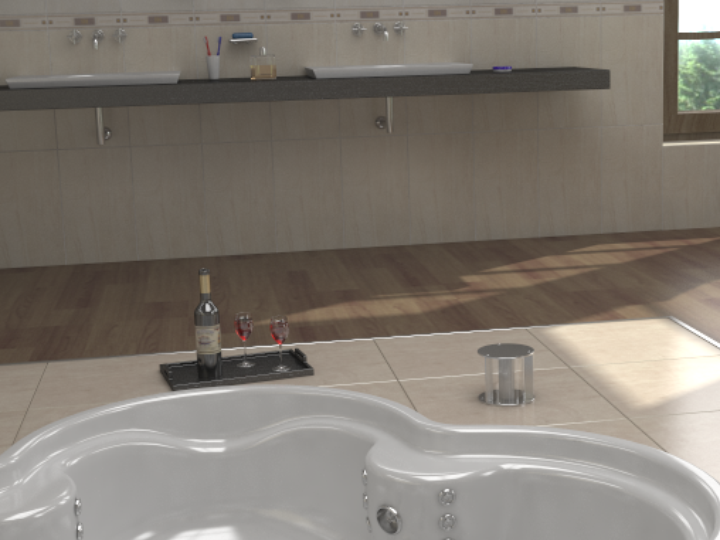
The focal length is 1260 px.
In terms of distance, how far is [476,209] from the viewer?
5734mm

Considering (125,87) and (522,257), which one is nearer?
(125,87)

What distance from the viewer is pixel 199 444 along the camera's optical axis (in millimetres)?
3435

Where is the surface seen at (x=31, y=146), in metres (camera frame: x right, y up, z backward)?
(-1.39, 0.53, -5.43)

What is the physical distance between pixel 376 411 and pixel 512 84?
227 cm

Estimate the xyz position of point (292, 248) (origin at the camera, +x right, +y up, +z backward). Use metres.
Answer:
(-0.30, 0.10, -5.66)

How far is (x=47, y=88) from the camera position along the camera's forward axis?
4912 mm

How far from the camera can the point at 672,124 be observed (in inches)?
234

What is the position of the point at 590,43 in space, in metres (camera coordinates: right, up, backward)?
(1.05, 1.03, -5.66)

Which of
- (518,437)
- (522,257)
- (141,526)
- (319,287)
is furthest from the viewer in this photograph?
(522,257)

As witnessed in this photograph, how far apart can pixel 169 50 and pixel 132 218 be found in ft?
2.45

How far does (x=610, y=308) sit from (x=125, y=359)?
1.64 meters

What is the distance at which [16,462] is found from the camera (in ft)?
9.76

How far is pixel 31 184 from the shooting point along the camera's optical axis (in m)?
5.46

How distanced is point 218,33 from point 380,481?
2974 millimetres

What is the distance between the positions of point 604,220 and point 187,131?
1952mm

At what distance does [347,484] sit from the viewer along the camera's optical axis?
332cm

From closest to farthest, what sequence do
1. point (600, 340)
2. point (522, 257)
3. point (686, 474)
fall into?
point (686, 474), point (600, 340), point (522, 257)

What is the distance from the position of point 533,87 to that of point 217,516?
2.49 meters

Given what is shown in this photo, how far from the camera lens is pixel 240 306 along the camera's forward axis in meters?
4.57

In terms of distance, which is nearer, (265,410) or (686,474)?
(686,474)

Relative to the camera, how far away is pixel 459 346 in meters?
3.88

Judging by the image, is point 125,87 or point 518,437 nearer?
point 518,437
